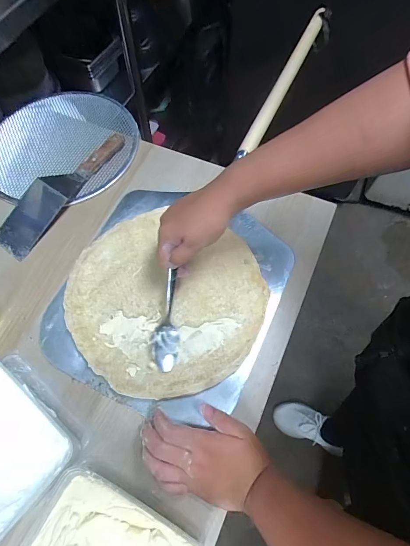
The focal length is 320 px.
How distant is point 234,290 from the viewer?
46.3cm

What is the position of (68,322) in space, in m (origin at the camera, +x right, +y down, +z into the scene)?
(-0.191, 0.070, 0.436)

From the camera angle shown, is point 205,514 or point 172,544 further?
point 205,514

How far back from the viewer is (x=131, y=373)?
41.5 cm

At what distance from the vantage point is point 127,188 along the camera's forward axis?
0.565 m

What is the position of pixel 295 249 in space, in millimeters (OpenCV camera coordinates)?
(141, -36, 506)

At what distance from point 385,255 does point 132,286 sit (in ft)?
3.886

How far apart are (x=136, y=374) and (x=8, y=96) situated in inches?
30.48

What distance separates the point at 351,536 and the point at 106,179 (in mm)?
570

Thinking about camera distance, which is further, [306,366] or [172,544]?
[306,366]

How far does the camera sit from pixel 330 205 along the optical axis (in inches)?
21.40

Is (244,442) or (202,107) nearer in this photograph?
(244,442)

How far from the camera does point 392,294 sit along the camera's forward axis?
1.261 meters

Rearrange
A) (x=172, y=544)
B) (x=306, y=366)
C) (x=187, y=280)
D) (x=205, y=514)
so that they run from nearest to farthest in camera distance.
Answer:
(x=172, y=544) → (x=205, y=514) → (x=187, y=280) → (x=306, y=366)

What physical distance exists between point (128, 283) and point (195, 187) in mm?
236

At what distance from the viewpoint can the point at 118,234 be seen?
19.83 inches

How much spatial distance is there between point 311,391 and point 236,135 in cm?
114.4

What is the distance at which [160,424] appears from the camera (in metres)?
0.349

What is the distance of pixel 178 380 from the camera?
0.408 meters

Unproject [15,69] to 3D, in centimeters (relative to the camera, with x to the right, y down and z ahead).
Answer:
(-44.3, -47.3, 75.0)

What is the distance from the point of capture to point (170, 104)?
1.399 m

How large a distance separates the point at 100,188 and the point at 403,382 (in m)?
0.515

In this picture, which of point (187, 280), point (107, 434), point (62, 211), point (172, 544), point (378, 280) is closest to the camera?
point (172, 544)
